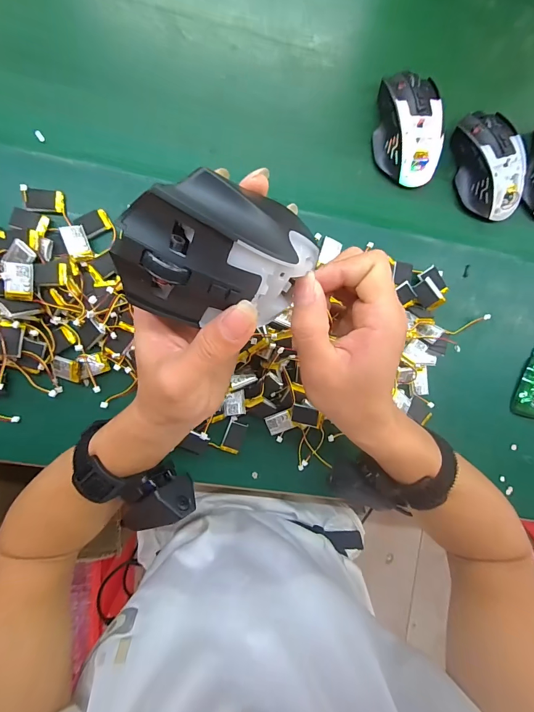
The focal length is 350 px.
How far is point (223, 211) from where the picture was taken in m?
0.15

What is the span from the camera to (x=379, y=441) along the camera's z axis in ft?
0.78

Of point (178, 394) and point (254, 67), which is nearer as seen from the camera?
point (178, 394)

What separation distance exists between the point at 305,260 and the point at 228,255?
52 millimetres

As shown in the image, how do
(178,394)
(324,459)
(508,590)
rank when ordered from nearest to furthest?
(178,394) → (508,590) → (324,459)

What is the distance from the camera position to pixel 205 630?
0.980ft

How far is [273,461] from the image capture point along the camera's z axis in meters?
0.36

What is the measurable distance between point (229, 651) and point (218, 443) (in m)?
0.17

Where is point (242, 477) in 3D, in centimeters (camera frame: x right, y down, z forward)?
(-2.6, 12.7, 36.4)

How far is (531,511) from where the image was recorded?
1.321 feet

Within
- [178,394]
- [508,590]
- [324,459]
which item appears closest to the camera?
[178,394]

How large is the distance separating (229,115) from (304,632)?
0.49 metres

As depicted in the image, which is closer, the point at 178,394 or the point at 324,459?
the point at 178,394

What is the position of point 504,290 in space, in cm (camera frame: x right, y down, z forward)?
(27.1, -7.5, 39.5)

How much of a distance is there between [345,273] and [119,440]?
18.9 cm

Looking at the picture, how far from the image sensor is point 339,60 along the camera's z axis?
377 mm

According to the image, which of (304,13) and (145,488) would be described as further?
(304,13)

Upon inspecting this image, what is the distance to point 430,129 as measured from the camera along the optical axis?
0.36 m

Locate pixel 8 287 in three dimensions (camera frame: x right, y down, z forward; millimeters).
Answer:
(-223, -59, 300)

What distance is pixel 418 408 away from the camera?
375mm

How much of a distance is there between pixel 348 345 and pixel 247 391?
15.9 centimetres

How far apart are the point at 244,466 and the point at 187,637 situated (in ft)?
0.48

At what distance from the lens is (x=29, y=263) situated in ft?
1.01
